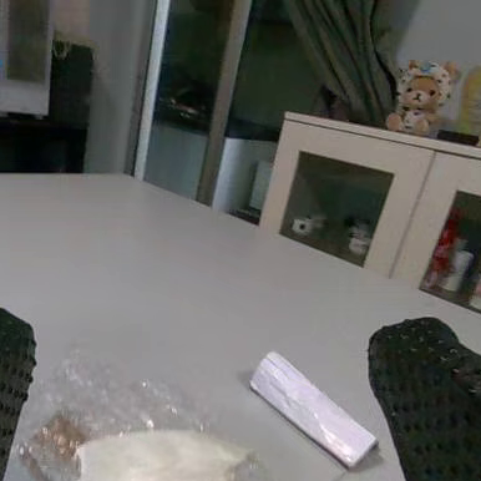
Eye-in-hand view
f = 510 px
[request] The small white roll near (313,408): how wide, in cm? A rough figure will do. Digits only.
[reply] 3
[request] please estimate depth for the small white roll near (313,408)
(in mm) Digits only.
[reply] 337
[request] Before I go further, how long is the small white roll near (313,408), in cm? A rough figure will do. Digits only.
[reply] 10
